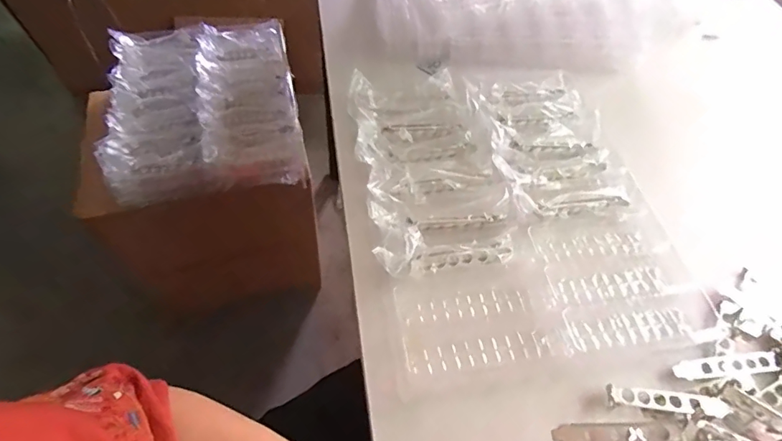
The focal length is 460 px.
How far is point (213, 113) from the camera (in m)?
0.89
